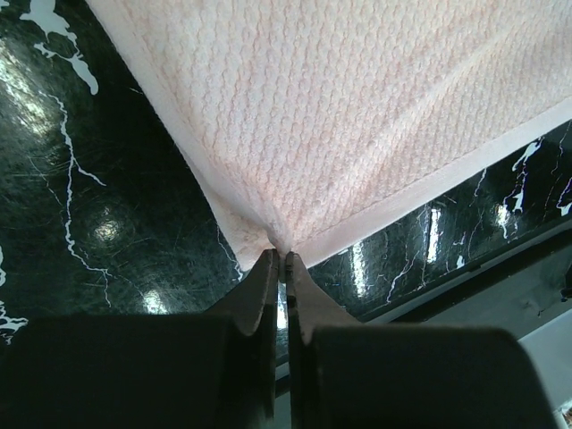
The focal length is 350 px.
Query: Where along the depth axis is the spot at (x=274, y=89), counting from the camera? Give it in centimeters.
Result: about 12.6 cm
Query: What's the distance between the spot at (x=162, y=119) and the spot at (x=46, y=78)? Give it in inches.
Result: about 1.3 in
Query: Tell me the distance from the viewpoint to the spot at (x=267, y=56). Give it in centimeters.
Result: about 12.0 cm
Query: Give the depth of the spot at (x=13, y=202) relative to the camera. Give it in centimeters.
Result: about 11.5 cm
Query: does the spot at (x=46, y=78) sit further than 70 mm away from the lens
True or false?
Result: true
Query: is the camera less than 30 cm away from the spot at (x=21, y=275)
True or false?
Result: true
